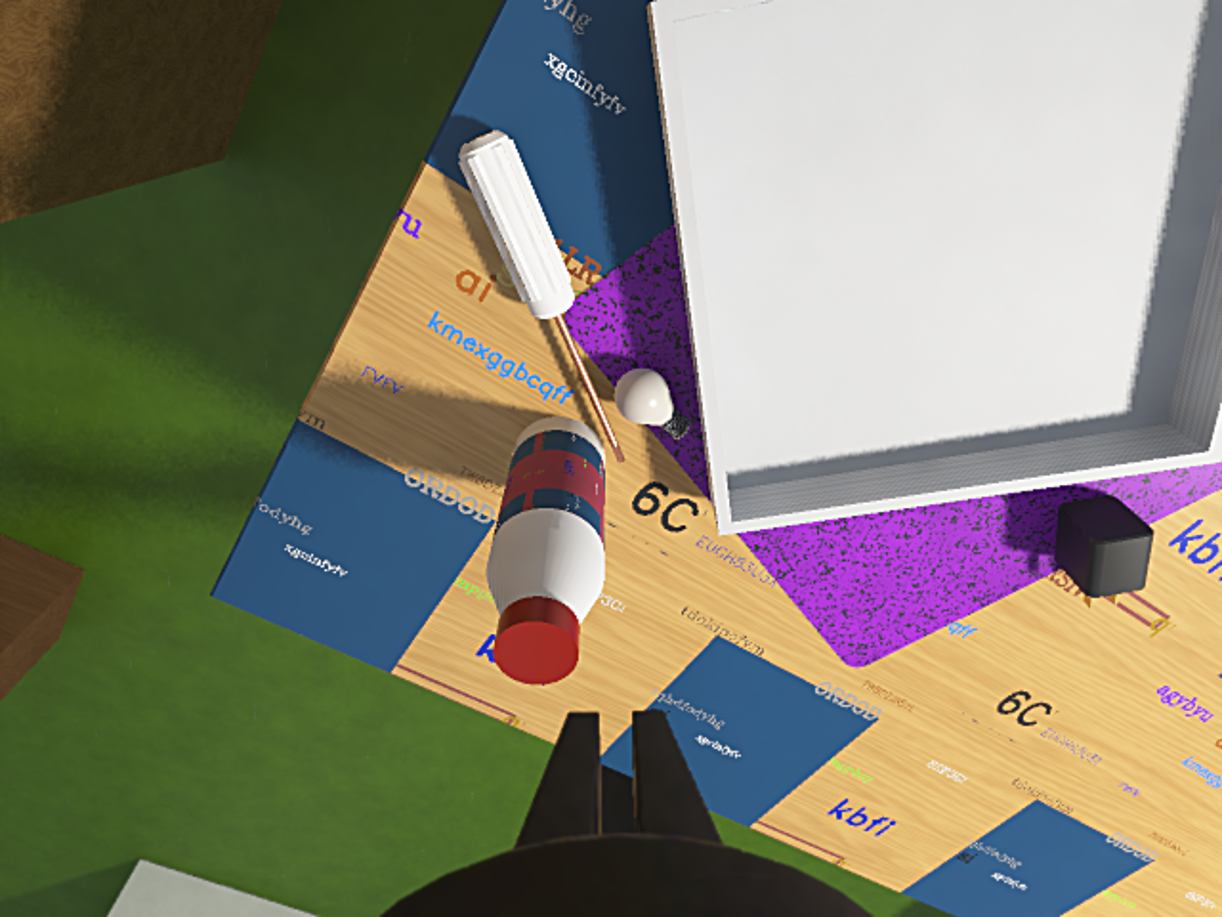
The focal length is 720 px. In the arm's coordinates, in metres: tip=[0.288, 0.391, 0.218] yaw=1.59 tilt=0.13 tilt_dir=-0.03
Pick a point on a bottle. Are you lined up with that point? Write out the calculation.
Bottle: at (548, 549)
Where the gripper would land: (611, 341)
Error right in the image ≈ -0.024 m
Error up in the image ≈ -0.044 m
Image right, in the arm's axes = (cos(yaw), sin(yaw)) = (cos(1.59), sin(1.59)) = (-0.019, 1.000)
Image up, in the arm's axes = (-sin(yaw), cos(yaw)) = (-1.000, -0.019)
Move = error right * image right + error up * image up = -0.024 * (-0.019, 1.000) + (-0.044) * (-1.000, -0.019) = (0.044, -0.023) m
New position = tip + move = (0.288, 0.391) + (0.044, -0.023) = (0.332, 0.368) m
Length of the move = sqrt(0.044^2 + (-0.023)^2) = 0.050 m
Lined up (within 0.02 m)? 0.050 >= 0.02, so no
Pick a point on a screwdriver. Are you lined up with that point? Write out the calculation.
Screwdriver: at (526, 241)
Where the gripper would land: (611, 341)
Error right in the image ≈ -0.034 m
Error up in the image ≈ 0.052 m
Image right, in the arm's axes = (cos(yaw), sin(yaw)) = (cos(1.59), sin(1.59)) = (-0.019, 1.000)
Image up, in the arm's axes = (-sin(yaw), cos(yaw)) = (-1.000, -0.019)
Move = error right * image right + error up * image up = -0.034 * (-0.019, 1.000) + 0.052 * (-1.000, -0.019) = (-0.051, -0.035) m
New position = tip + move = (0.288, 0.391) + (-0.051, -0.035) = (0.237, 0.356) m
Length of the move = sqrt((-0.051)^2 + (-0.035)^2) = 0.062 m
Lined up (within 0.02 m)? 0.062 >= 0.02, so no
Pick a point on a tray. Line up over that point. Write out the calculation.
Tray: at (944, 245)
Where the gripper would land: (611, 341)
Error right in the image ≈ 0.148 m
Error up in the image ≈ 0.043 m
Image right, in the arm's axes = (cos(yaw), sin(yaw)) = (cos(1.59), sin(1.59)) = (-0.019, 1.000)
Image up, in the arm's axes = (-sin(yaw), cos(yaw)) = (-1.000, -0.019)
Move = error right * image right + error up * image up = 0.148 * (-0.019, 1.000) + 0.043 * (-1.000, -0.019) = (-0.046, 0.147) m
New position = tip + move = (0.288, 0.391) + (-0.046, 0.147) = (0.242, 0.538) m
Length of the move = sqrt((-0.046)^2 + 0.147^2) = 0.154 m
Lined up to begin with (within 0.02 m)? 0.154 >= 0.02, so no
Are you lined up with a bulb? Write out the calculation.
Bulb: at (650, 402)
Where the gripper would land: (611, 341)
Error right in the image ≈ 0.018 m
Error up in the image ≈ -0.020 m
Image right, in the arm's axes = (cos(yaw), sin(yaw)) = (cos(1.59), sin(1.59)) = (-0.019, 1.000)
Image up, in the arm's axes = (-sin(yaw), cos(yaw)) = (-1.000, -0.019)
Move = error right * image right + error up * image up = 0.018 * (-0.019, 1.000) + (-0.020) * (-1.000, -0.019) = (0.020, 0.018) m
New position = tip + move = (0.288, 0.391) + (0.020, 0.018) = (0.308, 0.409) m
Length of the move = sqrt(0.020^2 + 0.018^2) = 0.027 m
Lined up (within 0.02 m)? 0.027 >= 0.02, so no
